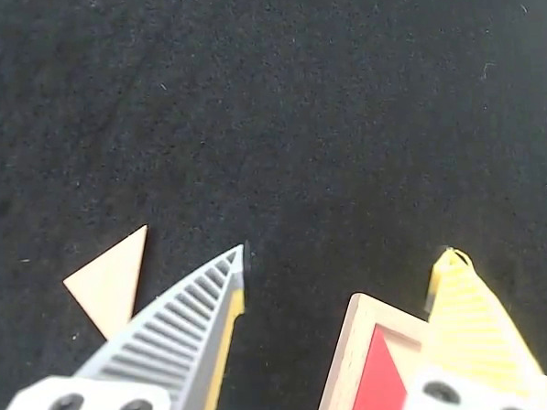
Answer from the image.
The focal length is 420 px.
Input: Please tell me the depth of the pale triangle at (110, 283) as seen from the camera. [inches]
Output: 6 in
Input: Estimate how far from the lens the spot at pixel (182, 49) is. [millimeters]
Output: 197 mm
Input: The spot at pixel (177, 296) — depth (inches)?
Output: 4 in
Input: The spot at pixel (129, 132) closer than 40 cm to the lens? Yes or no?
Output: yes
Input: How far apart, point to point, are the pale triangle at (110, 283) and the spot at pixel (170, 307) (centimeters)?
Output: 6 cm
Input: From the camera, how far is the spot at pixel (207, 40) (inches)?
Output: 8 in
